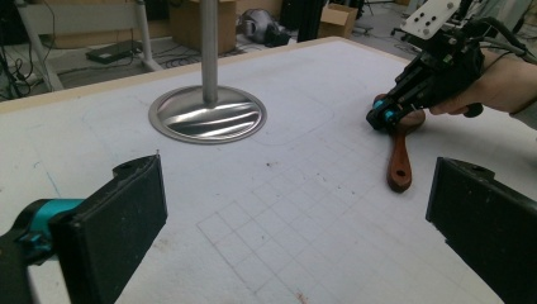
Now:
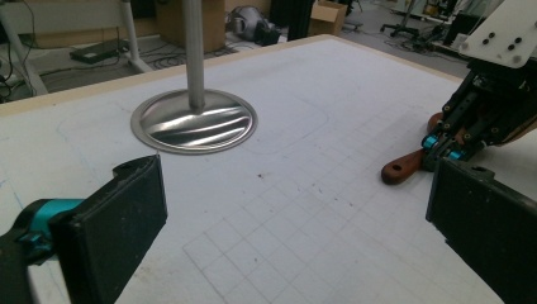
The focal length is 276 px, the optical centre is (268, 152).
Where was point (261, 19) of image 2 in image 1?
[271, 22]
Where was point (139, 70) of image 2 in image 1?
[152, 70]
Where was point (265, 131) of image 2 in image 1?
[273, 124]
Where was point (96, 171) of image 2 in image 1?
[118, 156]
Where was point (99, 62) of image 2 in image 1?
[113, 62]
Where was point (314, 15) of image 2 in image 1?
[324, 19]
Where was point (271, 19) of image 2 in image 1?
[281, 22]
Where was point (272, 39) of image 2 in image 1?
[282, 42]
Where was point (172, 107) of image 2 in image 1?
[187, 101]
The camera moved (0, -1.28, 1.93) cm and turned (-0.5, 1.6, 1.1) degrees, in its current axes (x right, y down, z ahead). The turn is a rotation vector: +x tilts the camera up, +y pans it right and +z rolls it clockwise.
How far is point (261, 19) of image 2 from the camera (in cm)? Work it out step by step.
Match in image 1: (271, 22)
Lens distortion: small
Corrected for the turn = (271, 22) rotated by (0.5, -1.6, -1.1) degrees = (261, 19)
Shift in x = 261 - 261 = 0 px, too small to triangulate
Depth by eye ≈ 238.4 cm
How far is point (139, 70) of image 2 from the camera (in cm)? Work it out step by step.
Match in image 1: (152, 70)
Lens distortion: small
Corrected for the turn = (152, 70) rotated by (0.5, -1.6, -1.1) degrees = (141, 69)
Shift in x = 141 - 139 = 2 px, too small to triangulate
Depth by eye ≈ 177.3 cm
